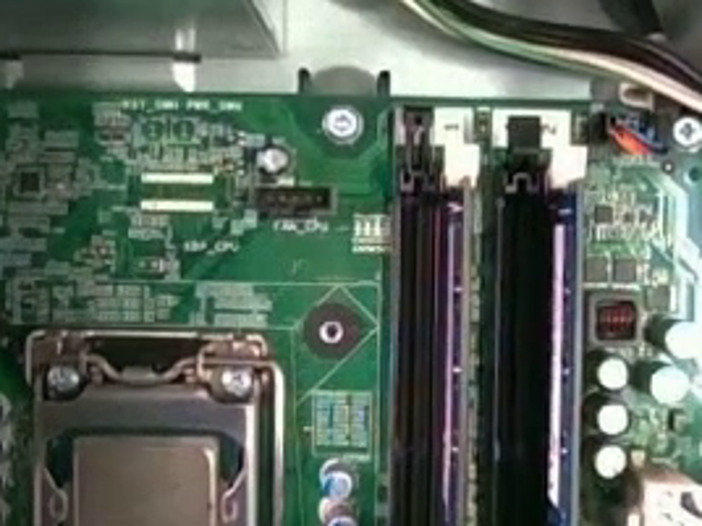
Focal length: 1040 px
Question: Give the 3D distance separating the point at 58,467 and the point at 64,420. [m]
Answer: 0.010m

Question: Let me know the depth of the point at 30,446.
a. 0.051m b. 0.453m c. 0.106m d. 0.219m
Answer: d. 0.219m

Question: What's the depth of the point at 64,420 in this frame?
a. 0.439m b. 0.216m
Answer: b. 0.216m

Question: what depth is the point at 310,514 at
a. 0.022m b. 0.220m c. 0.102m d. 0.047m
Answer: b. 0.220m

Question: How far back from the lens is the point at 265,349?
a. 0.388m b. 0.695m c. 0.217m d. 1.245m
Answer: c. 0.217m

